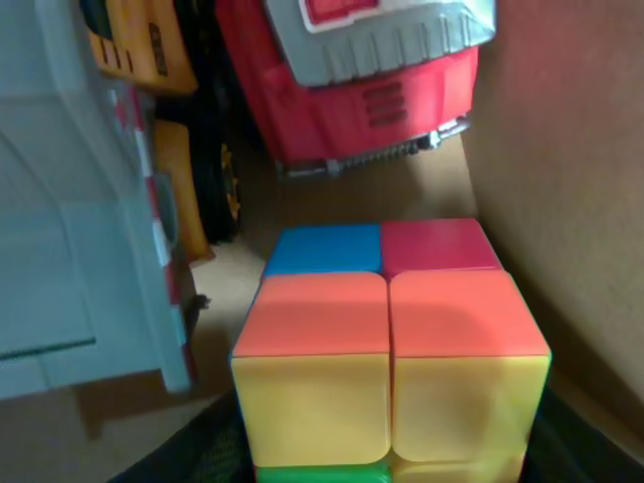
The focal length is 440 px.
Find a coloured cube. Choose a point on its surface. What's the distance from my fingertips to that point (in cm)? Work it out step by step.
Where the fingertips would meet: at (380, 396), depth: about 9.5 cm
Coloured cube: at (434, 243), depth: about 9.4 cm
Ahead = object depth - fingertip depth = 9.4 - 9.5 = -0.1 cm
Right of the fingertips: about 1.2 cm
Down from the fingertips: about -3.3 cm
Distance = sqrt(ahead^2 + right^2 + down^2) = sqrt((-0.1)^2 + 1.2^2 + (-3.3)^2) = 3.5 cm
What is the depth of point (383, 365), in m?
0.067
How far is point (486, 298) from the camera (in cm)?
7.8
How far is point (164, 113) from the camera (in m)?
0.080
